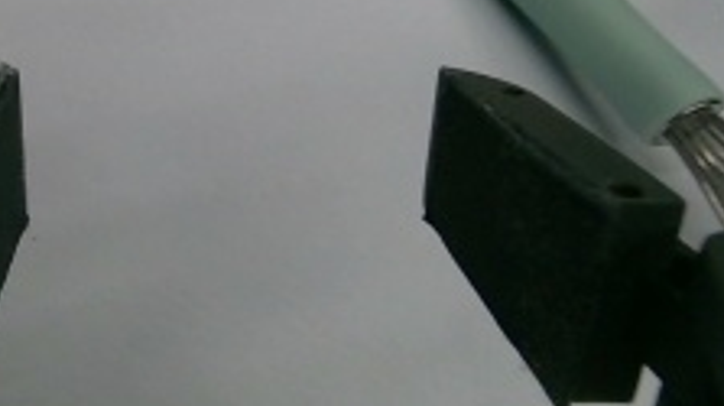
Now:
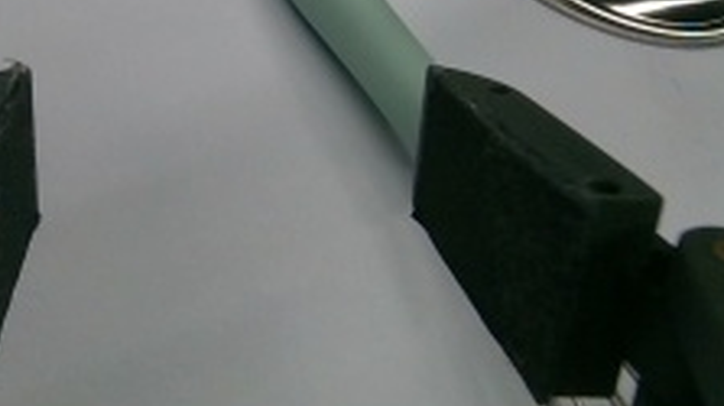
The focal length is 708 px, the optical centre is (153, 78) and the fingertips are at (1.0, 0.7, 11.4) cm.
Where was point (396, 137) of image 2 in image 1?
[592, 106]
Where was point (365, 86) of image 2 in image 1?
[563, 53]
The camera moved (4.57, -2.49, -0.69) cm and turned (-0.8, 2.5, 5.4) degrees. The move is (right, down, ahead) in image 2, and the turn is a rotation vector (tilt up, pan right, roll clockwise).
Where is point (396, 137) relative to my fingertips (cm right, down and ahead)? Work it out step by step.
Match in image 1: (592, 106)
Lens distortion: small
Without the rotation = (592, 106) rotated by (0.8, -2.5, -5.4) degrees = (551, 57)
Disparity in x = 551 - 396 = 155 px
Pixels from centre = 551 - 153 = 398 px
Depth = (focal length × move right - pixels from centre × move ahead) / disparity = (708 × 4.57 - 398 × (-0.69)) / 155 = (3235.56 - (-274.62)) / 155 = 3510.18 / 155 = 22.6 cm
Right of the camera = (x - centre x) × depth / focal length = (396 - 153) × 22.6 / 708 = 7.8 cm
Down from the camera = (y - centre y) × depth / focal length = (137 - 78) × 22.6 / 708 = 1.9 cm
From the fingertips = (right, down, depth) - fingertips = (7.8, 1.9, 22.6) - (1.0, 0.7, 11.4) = (6.8, 1.2, 11.2) cm
Would the fingertips close on that exact spot? no
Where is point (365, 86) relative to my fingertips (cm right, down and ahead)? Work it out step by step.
Match in image 1: (563, 53)
Lens distortion: small
Without the rotation = (563, 53) rotated by (0.8, -2.5, -5.4) degrees = (519, 8)
Disparity in x = 519 - 365 = 154 px
Pixels from centre = 519 - 153 = 366 px
Depth = (focal length × move right - pixels from centre × move ahead) / disparity = (708 × 4.57 - 366 × (-0.69)) / 154 = (3235.56 - (-252.54)) / 154 = 3488.1 / 154 = 22.6 cm
Right of the camera = (x - centre x) × depth / focal length = (365 - 153) × 22.6 / 708 = 6.8 cm
Down from the camera = (y - centre y) × depth / focal length = (86 - 78) × 22.6 / 708 = 0.3 cm
From the fingertips = (right, down, depth) - fingertips = (6.8, 0.3, 22.6) - (1.0, 0.7, 11.4) = (5.8, -0.4, 11.2) cm
Would the fingertips close on that exact spot? no
